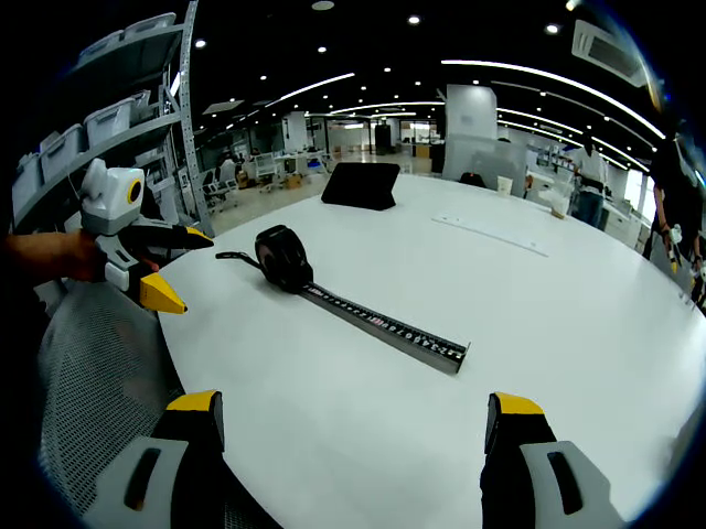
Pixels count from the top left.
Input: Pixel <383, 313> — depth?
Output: 27.7cm
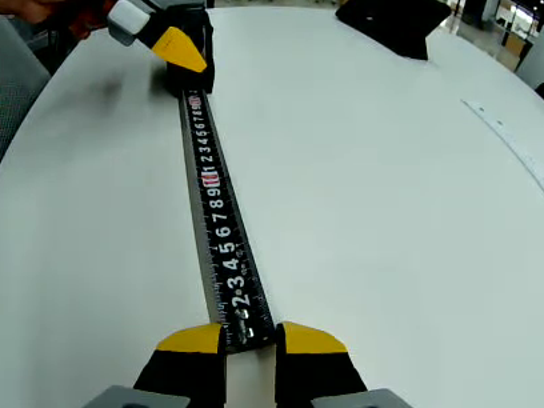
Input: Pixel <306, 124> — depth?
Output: 23.8cm
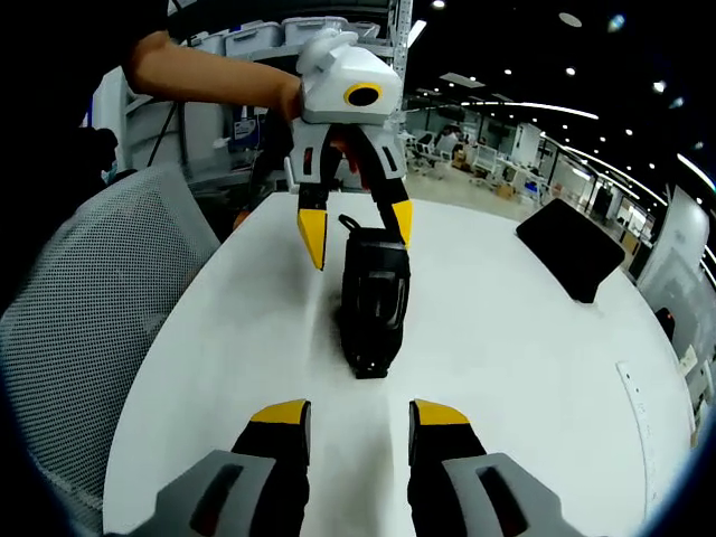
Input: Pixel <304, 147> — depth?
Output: 16.8cm
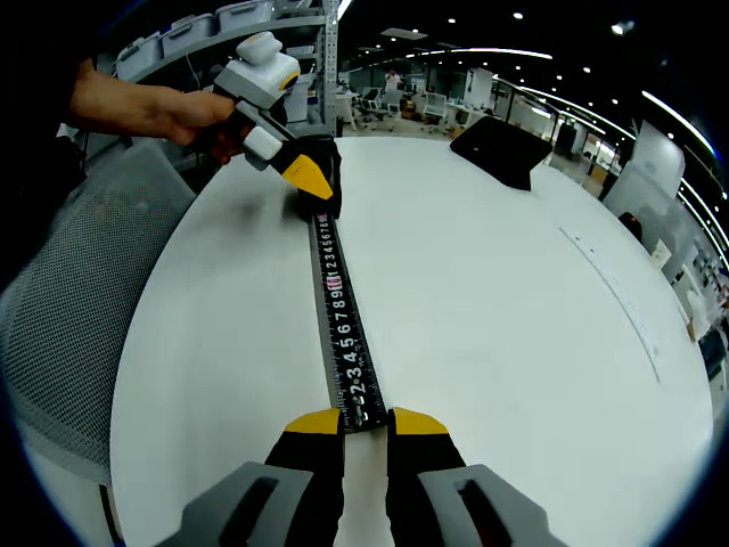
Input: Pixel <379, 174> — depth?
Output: 34.4cm
